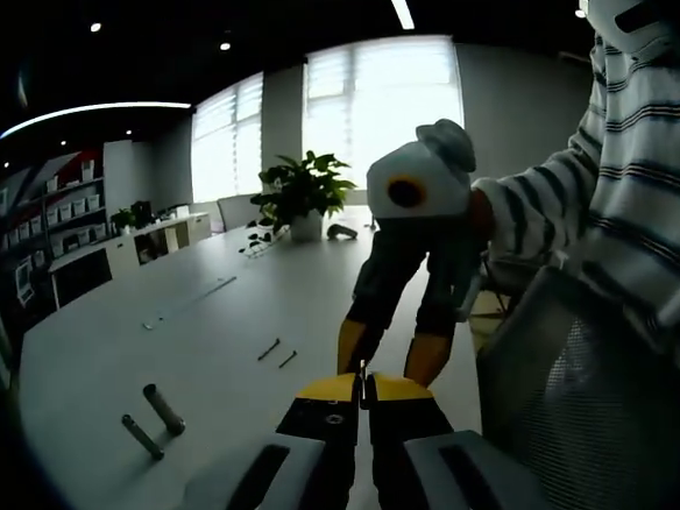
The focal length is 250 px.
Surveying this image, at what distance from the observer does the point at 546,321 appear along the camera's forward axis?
7.70 inches

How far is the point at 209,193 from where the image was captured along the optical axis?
359.8cm

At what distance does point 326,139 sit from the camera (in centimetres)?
261.5

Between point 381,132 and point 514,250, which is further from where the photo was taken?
point 381,132

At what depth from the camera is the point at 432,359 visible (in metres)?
0.129

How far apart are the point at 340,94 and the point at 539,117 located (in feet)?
7.181

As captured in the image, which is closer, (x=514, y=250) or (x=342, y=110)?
(x=514, y=250)

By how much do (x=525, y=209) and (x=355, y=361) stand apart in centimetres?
21.7

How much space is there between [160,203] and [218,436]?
5.626 m

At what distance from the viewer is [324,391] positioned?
0.300ft

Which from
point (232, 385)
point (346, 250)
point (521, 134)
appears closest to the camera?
point (232, 385)

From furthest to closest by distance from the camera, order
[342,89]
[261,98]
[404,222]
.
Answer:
[261,98]
[342,89]
[404,222]

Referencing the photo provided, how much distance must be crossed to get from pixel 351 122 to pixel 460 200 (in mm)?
2715

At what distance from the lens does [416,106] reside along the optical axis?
215.3 cm

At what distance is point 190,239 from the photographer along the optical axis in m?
2.738

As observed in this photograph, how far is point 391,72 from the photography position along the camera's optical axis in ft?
6.934

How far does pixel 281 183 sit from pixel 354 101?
204.2 cm

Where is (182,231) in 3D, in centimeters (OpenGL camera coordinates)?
(-208.8, 33.5, -277.0)

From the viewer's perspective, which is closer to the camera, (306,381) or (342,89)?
(306,381)

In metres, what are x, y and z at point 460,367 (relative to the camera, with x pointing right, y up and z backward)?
(0.158, -0.149, -0.275)

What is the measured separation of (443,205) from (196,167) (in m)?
4.559

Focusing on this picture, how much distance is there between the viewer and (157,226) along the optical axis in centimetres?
245.4

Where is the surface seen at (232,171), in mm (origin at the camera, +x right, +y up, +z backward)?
(-1624, 1248, -3304)
